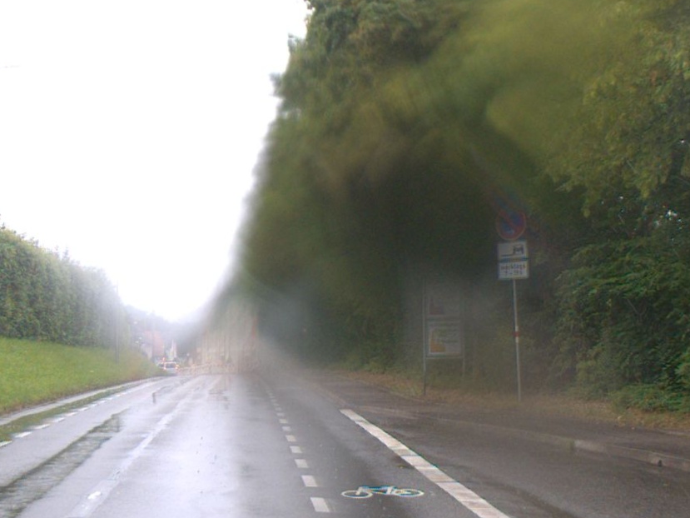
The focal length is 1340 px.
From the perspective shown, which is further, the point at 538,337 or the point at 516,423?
the point at 538,337

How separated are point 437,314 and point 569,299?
450cm

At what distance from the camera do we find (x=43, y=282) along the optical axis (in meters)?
52.2

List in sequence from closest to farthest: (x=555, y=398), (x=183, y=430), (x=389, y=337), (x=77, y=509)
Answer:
(x=77, y=509) < (x=183, y=430) < (x=555, y=398) < (x=389, y=337)

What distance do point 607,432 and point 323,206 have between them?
15768mm

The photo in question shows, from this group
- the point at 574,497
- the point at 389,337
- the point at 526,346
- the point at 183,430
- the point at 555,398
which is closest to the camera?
the point at 574,497

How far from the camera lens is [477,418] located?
72.4 ft

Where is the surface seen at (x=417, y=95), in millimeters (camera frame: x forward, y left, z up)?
(25117, -1314, 2862)

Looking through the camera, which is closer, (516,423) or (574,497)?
(574,497)

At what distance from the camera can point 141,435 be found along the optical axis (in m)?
19.5

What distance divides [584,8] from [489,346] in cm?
1447

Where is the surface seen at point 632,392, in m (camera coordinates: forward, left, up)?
(22.47, -4.71, -2.11)

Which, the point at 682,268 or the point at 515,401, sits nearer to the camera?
the point at 682,268

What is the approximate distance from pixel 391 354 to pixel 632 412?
24.5 meters

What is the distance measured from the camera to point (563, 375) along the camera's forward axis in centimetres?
2629

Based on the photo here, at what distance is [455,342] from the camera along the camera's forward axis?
2920cm

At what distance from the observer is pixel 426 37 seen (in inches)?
1014

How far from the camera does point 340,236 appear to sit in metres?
39.8

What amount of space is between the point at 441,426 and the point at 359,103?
896 cm

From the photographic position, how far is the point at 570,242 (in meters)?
25.0

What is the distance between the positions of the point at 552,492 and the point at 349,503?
223 centimetres

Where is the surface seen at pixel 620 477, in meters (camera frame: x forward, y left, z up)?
(14.39, -2.91, -2.20)

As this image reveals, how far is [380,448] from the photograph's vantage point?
17.4 metres
